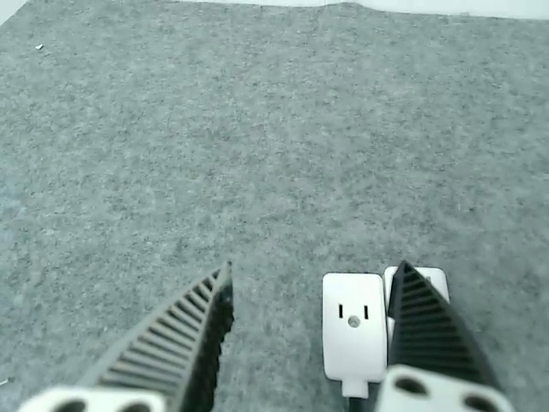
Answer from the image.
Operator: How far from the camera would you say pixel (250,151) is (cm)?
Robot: 27.5 centimetres.
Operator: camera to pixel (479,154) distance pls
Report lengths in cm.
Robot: 26.7 centimetres.
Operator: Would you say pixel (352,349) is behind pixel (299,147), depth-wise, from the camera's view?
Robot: No.
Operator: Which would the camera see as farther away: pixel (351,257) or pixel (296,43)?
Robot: Pixel (296,43).
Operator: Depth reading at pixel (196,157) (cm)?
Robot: 27.4 centimetres.
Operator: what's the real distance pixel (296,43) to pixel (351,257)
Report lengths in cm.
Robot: 21.4 centimetres.
